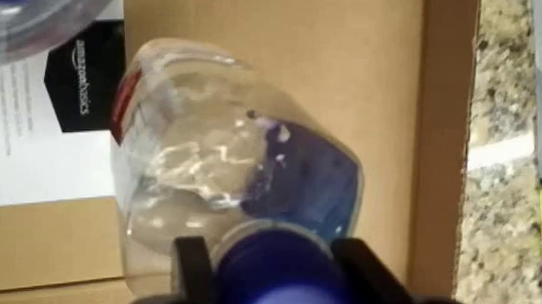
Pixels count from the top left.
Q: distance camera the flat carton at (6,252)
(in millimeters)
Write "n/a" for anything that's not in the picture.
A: 334
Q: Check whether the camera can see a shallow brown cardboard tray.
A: yes
